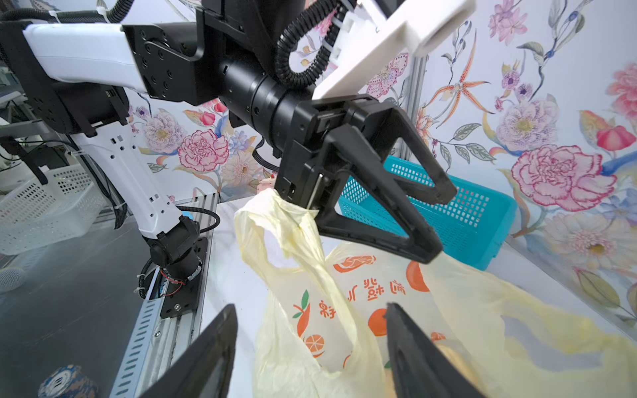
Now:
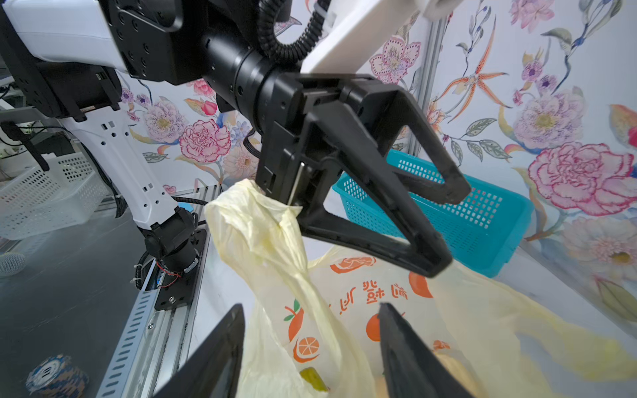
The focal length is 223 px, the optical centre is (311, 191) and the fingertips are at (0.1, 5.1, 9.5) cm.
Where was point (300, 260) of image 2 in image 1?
[319, 254]
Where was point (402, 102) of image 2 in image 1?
[396, 118]
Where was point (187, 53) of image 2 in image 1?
[206, 78]
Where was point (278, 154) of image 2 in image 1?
[299, 168]
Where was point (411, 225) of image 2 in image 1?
[409, 221]
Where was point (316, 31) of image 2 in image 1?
[323, 62]
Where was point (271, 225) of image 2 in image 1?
[294, 226]
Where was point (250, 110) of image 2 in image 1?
[266, 128]
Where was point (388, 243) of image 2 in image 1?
[390, 237]
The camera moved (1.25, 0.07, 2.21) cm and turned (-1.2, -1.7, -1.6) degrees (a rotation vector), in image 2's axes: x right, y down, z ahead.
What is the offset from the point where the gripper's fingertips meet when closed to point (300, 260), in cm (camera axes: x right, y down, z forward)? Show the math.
Match in image 1: (319, 254)
Lens distortion: small
Corrected for the turn = (319, 254) rotated by (1.2, 1.7, 1.6) degrees = (324, 249)
Parallax in x = 324 - 300 = 24 px
Pixels from centre = 324 - 311 = 13 px
Depth = (focal length · move right - pixels from centre · move ahead) / parallax = (223 · 1.25 - 13 · 2.21) / 24 = (278.75 - 28.73) / 24 = 250.02 / 24 = 10.4 cm
Right of the camera ≈ -0.5 cm
Down from the camera ≈ 3.0 cm
From the fingertips = (right, down, depth) - fingertips = (-0.5, 3.0, 10.4) - (0.1, 5.1, 9.5) = (-0.6, -2.1, 0.9) cm
Between the fingers? no
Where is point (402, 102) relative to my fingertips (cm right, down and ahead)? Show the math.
Match in image 1: (396, 118)
Lens distortion: small
Corrected for the turn = (396, 118) rotated by (1.2, 1.7, 1.6) degrees = (406, 114)
Parallax in y = 114 - 102 = 12 px
Pixels from centre = 114 - 191 = -77 px
Depth = (focal length · move down - pixels from centre · move ahead) / parallax = (223 · 0.07 - (-77) · 2.21) / 12 = (15.61 - (-170.17)) / 12 = 185.78 / 12 = 15.5 cm
Right of the camera ≈ 6.4 cm
Down from the camera ≈ -5.7 cm
From the fingertips = (right, down, depth) - fingertips = (6.4, -5.7, 15.5) - (0.1, 5.1, 9.5) = (6.3, -10.8, 6.0) cm
Between the fingers? no
